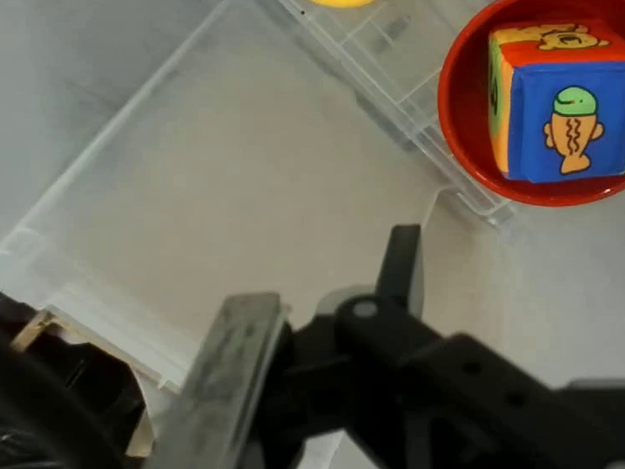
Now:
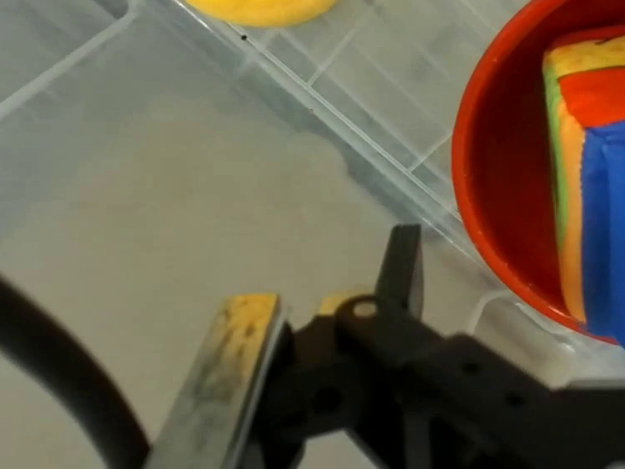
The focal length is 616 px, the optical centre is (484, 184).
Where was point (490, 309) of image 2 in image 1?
[441, 196]
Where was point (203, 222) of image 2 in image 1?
[290, 118]
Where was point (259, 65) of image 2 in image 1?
[308, 30]
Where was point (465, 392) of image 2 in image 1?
on the gripper
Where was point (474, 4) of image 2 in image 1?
[448, 3]
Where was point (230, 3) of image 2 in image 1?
out of view
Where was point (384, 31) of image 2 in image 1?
[393, 15]
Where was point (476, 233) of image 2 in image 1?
[447, 133]
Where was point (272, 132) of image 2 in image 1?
[315, 73]
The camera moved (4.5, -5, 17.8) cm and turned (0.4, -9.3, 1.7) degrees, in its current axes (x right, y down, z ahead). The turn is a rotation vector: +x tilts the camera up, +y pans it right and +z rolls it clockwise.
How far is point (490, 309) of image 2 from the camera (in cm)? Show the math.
In image 1: (441, 196)
Lens distortion: small
Without the rotation = (441, 196) rotated by (-0.4, 9.3, -1.7) degrees = (542, 200)
Parallax in y = 200 - 309 = -109 px
Pixels from centre = 200 - 184 = 16 px
Depth = (focal length * move down - pixels from centre * move ahead) / parallax = (616 * (-5) - 16 * 17.8) / (-109) = (-3080 - 284.8) / (-109) = -3364.8 / (-109) = 30.9 cm
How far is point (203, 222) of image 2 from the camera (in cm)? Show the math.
In image 1: (290, 118)
Lens distortion: small
Without the rotation = (290, 118) rotated by (-0.4, 9.3, -1.7) degrees = (394, 129)
Parallax in x = 394 - 203 = 191 px
Pixels from centre = 394 - 484 = -90 px
Depth = (focal length * move right - pixels from centre * move ahead) / parallax = (616 * 4.5 - (-90) * 17.8) / 191 = (2772 - (-1602)) / 191 = 4374 / 191 = 22.9 cm
